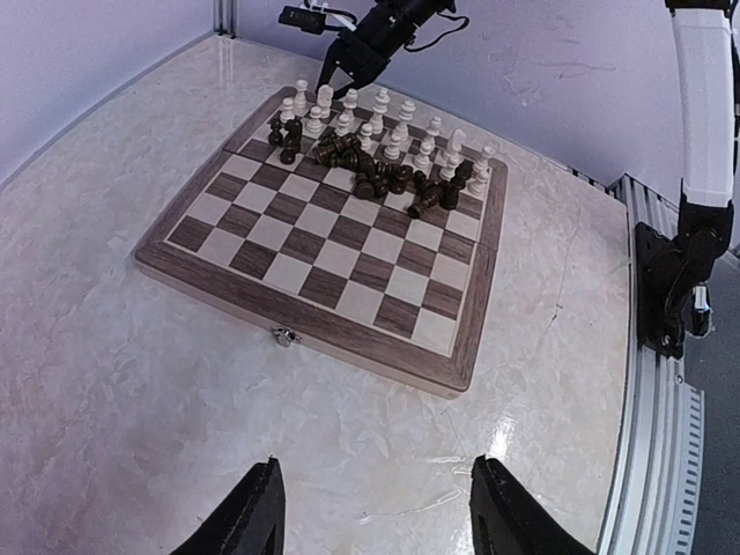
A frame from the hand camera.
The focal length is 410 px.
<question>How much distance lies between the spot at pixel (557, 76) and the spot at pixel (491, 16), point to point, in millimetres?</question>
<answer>127</answer>
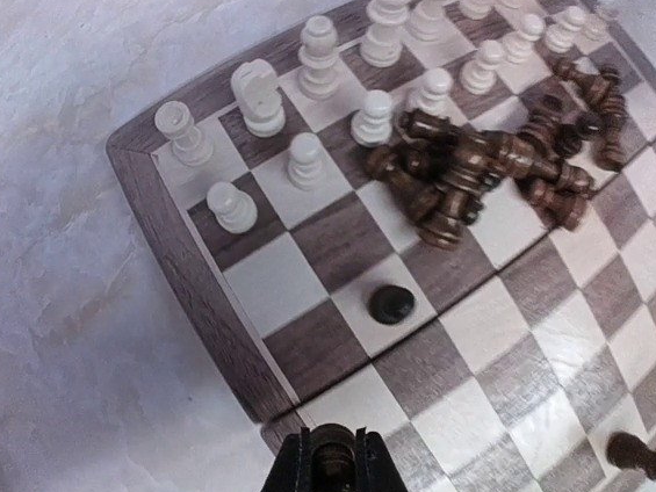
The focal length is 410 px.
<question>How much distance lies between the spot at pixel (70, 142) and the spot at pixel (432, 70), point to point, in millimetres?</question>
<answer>190</answer>
